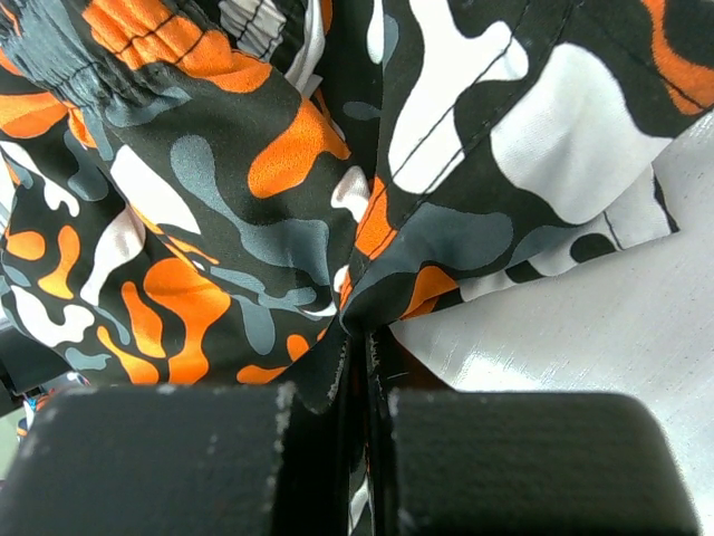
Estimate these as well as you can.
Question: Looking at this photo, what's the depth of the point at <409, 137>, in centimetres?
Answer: 11.0 cm

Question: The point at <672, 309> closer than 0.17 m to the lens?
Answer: yep

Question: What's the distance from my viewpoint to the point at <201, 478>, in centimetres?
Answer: 2.9 cm

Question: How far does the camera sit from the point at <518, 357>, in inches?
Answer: 5.7 in

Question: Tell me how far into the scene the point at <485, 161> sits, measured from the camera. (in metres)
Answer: 0.102 m

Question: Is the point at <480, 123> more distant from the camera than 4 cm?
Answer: yep

